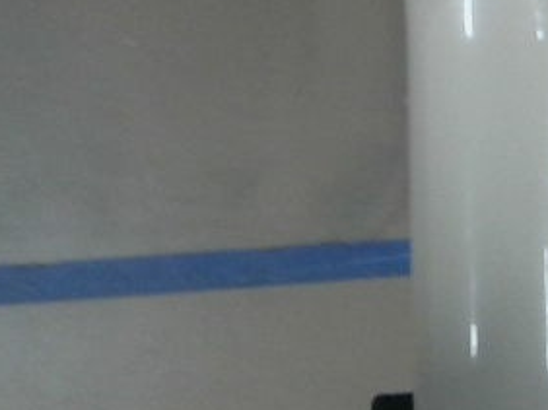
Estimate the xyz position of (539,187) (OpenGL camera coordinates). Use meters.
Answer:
(0.037, 0.002, -0.123)

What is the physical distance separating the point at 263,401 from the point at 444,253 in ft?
0.41

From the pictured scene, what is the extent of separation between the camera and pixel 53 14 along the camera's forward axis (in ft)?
0.70

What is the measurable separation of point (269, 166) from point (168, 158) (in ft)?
0.08

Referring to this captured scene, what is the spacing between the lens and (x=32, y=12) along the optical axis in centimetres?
21.2

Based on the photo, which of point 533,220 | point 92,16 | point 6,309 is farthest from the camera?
point 6,309

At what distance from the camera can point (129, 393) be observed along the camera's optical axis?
0.790ft

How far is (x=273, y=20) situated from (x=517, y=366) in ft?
0.38

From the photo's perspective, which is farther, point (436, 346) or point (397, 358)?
point (397, 358)

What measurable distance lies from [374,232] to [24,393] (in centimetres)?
9.4

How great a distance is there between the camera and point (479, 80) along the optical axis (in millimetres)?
122

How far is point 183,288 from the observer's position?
0.23m

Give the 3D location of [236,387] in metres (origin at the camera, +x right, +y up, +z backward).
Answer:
(-0.009, -0.047, -0.242)

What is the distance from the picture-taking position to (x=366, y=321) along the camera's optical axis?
0.24 m

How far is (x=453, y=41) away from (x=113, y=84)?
11.4cm

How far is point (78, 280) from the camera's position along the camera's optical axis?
0.759 feet

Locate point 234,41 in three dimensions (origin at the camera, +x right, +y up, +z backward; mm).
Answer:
(-10, 39, -215)

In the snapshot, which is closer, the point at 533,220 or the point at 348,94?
the point at 533,220

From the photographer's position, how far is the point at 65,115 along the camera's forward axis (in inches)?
8.65

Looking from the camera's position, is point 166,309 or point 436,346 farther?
point 166,309

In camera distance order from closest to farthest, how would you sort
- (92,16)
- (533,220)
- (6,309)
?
(533,220) → (92,16) → (6,309)

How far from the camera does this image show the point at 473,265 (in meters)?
0.13

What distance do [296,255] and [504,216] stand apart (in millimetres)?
112
